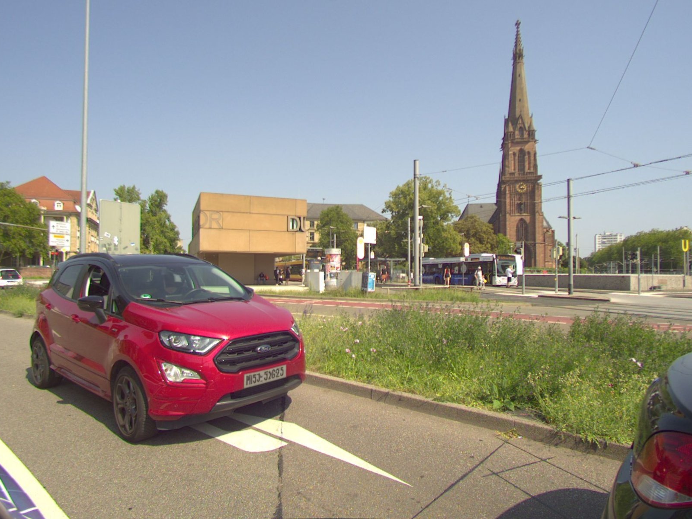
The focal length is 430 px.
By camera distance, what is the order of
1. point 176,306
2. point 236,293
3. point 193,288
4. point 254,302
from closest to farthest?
point 176,306 → point 254,302 → point 236,293 → point 193,288

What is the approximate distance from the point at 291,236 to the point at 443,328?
31.4 meters

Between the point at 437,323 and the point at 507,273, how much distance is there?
3067 cm

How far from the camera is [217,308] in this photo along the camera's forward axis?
13.2ft

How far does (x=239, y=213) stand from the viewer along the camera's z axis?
36050mm

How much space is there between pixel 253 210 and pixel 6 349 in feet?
96.2

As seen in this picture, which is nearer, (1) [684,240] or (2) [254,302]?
(2) [254,302]

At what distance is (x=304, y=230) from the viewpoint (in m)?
38.5

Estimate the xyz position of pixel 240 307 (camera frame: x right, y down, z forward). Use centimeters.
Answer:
(-101, 45, 409)

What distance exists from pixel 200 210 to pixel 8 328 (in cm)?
2502

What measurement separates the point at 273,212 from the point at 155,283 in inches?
1232

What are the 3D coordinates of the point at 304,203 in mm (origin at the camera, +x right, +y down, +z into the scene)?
(-3758, -4852, 38295)

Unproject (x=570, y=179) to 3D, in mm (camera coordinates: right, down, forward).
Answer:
(14087, -4881, 27496)

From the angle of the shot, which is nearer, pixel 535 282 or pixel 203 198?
pixel 203 198

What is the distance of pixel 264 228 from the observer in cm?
3678

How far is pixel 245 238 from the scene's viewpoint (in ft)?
119

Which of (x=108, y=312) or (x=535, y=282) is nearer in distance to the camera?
(x=108, y=312)

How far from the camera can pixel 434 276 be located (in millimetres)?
45467

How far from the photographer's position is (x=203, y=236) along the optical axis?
34838 mm

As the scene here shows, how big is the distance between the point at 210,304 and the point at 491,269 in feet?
130

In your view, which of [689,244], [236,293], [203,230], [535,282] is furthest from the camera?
[535,282]

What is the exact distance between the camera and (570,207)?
27.5 meters

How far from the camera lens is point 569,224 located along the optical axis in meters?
27.4
